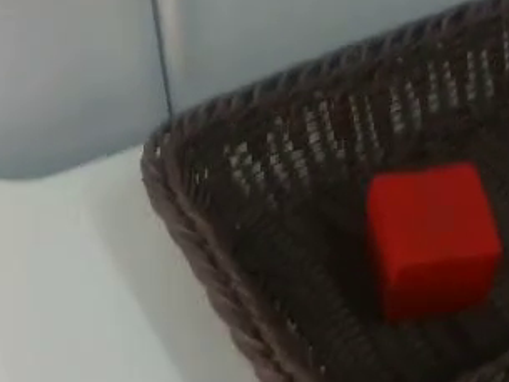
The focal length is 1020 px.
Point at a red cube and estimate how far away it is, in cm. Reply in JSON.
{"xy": [434, 237], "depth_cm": 44.0}
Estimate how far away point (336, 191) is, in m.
0.516
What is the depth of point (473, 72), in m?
0.528
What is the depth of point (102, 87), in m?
0.541
